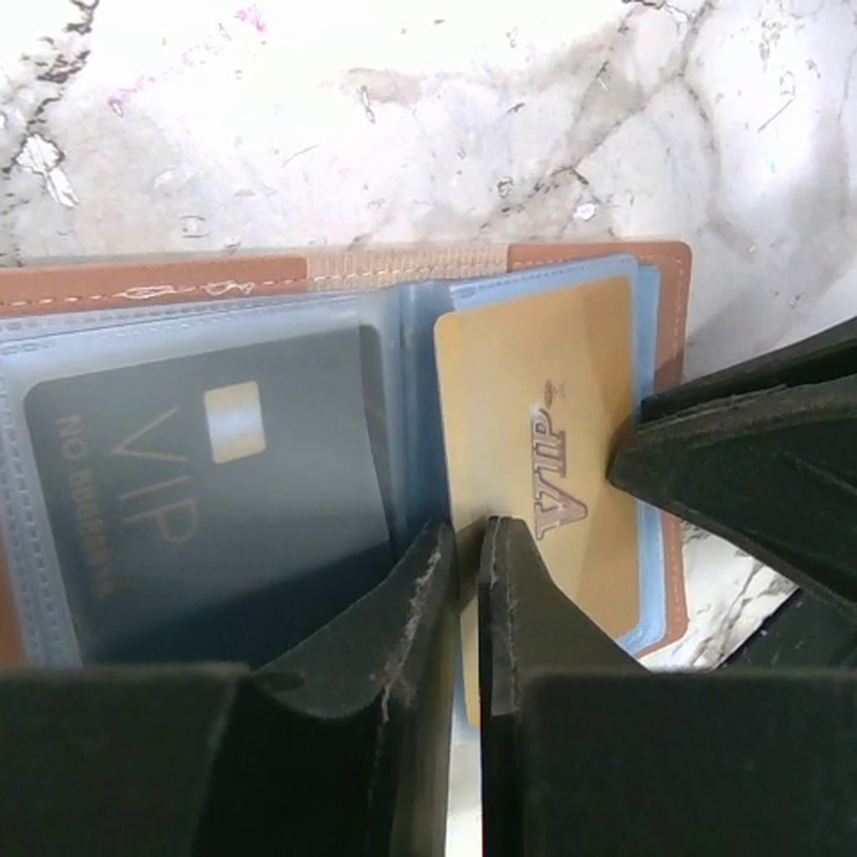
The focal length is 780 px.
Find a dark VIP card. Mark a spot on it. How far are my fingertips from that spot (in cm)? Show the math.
Where the fingertips would meet: pixel (477, 535), depth: about 14.9 cm
Dark VIP card: pixel (204, 450), depth: about 11.7 cm
Forward = object depth - fingertip depth = 11.7 - 14.9 = -3.2 cm
Right of the fingertips: about -4.0 cm
Down from the fingertips: about -1.7 cm
Distance = sqrt(forward^2 + right^2 + down^2) = sqrt((-3.2)^2 + (-4.0)^2 + (-1.7)^2) = 5.4 cm
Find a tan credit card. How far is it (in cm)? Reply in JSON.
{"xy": [536, 352], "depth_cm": 15.3}
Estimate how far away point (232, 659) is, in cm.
12.7
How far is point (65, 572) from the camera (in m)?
0.11
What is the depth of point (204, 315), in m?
0.12
